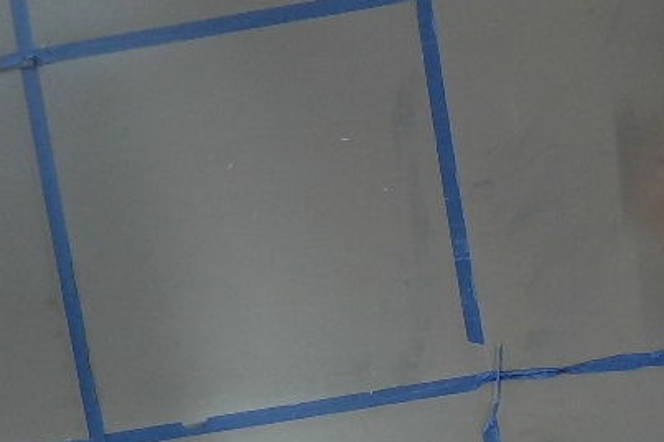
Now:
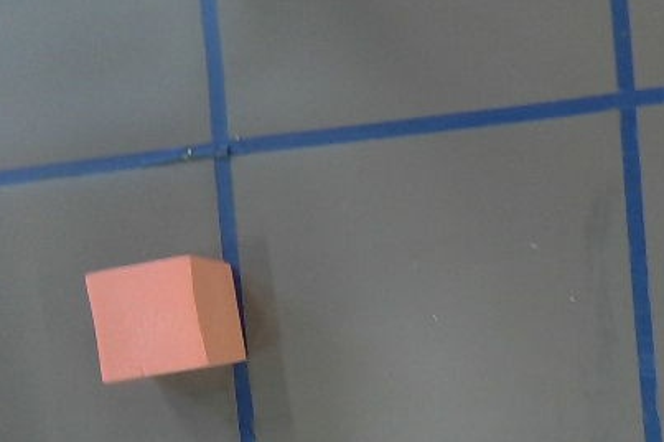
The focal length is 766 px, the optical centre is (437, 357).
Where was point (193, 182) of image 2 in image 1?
[2, 94]
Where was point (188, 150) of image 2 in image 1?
out of view
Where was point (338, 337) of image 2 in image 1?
[161, 242]
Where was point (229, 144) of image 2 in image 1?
[35, 53]
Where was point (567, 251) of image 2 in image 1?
[377, 143]
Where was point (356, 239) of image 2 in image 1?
[170, 144]
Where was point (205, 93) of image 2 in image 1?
[5, 5]
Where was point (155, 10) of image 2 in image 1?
out of view
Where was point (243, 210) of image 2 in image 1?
[54, 121]
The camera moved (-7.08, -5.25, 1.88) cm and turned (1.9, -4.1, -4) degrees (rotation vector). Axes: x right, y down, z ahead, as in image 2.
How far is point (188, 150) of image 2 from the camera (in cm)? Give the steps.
Same point in image 1: out of view, so can't triangulate
Depth by eye ≈ 46.4 cm
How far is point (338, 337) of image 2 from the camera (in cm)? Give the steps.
Same point in image 1: (161, 242)
Lens distortion: small
With the camera's turn undone = (161, 242) rotated by (-1.9, 4.1, 4) degrees = (230, 254)
Parallax in x = 230 - 338 = -108 px
Pixels from centre = 230 - 437 = -207 px
Depth = (focal length · move right - pixels from centre · move ahead) / parallax = (766 · (-7.08) - (-207) · 1.88) / (-108) = (-5423.28 - (-389.16)) / (-108) = -5034.12 / (-108) = 46.6 cm
